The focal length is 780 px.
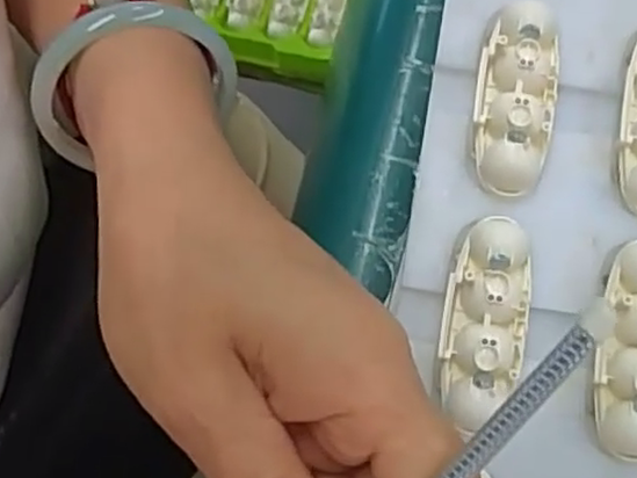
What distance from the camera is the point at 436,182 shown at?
245 millimetres

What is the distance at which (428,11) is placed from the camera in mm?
277

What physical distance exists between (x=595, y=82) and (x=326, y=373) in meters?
0.146

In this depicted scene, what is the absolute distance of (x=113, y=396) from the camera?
1.034ft

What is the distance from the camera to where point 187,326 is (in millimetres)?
170

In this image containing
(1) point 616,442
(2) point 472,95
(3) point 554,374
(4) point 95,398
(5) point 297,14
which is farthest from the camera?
(5) point 297,14

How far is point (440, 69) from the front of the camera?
0.254 meters

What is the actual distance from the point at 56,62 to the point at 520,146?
0.448 ft

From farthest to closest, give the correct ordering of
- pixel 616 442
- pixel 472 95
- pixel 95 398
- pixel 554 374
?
pixel 95 398 > pixel 472 95 > pixel 616 442 > pixel 554 374

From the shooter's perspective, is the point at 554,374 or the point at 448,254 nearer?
the point at 554,374

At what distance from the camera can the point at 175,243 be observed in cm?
17.8

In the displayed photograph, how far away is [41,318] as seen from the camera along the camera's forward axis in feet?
0.992

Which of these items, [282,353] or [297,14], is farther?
[297,14]

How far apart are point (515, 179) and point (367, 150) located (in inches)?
2.32

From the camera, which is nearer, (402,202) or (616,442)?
(616,442)

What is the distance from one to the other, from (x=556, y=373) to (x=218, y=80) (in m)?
0.150

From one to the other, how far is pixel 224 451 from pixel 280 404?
1.5 centimetres

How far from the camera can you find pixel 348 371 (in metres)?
0.163

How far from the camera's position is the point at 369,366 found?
163mm

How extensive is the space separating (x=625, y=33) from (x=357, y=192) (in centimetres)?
10.5

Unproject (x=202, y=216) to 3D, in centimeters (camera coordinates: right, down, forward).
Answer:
(-2.6, -0.5, 18.2)

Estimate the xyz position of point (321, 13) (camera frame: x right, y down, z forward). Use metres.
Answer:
(0.003, -0.165, 0.573)

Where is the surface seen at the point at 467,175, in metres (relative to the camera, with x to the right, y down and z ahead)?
(0.047, -0.020, 0.245)
